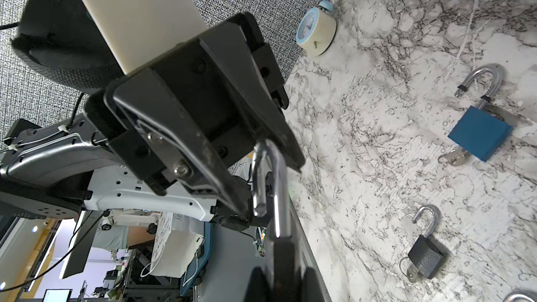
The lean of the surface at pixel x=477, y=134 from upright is 88°.
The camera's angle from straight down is 64°.
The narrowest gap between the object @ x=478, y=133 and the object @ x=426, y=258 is 47 mm.
